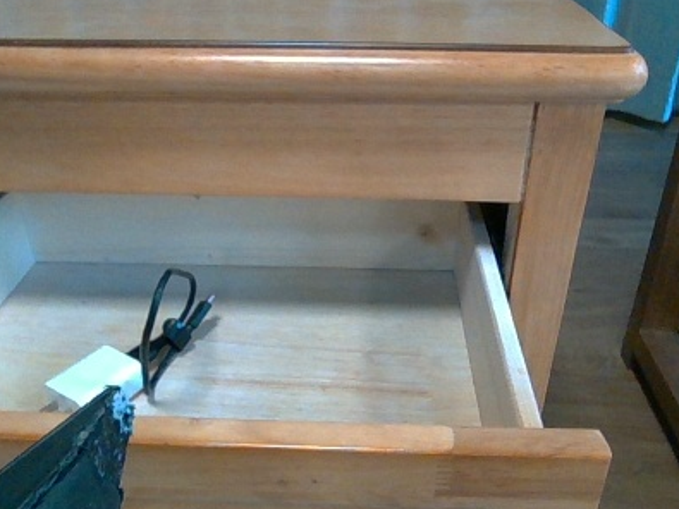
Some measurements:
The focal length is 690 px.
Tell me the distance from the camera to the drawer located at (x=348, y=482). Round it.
0.25 m
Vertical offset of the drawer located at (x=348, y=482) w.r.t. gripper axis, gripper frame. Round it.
down: 0.13 m
